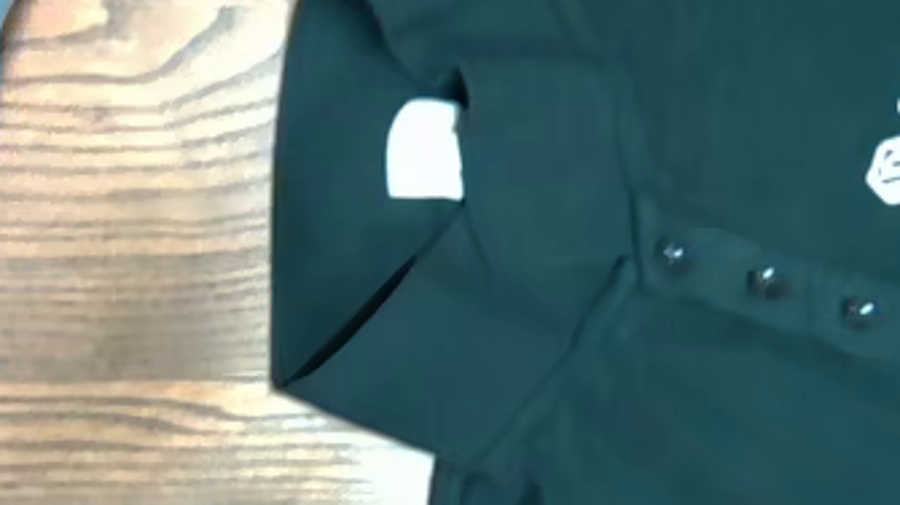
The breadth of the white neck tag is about 2.3 cm.
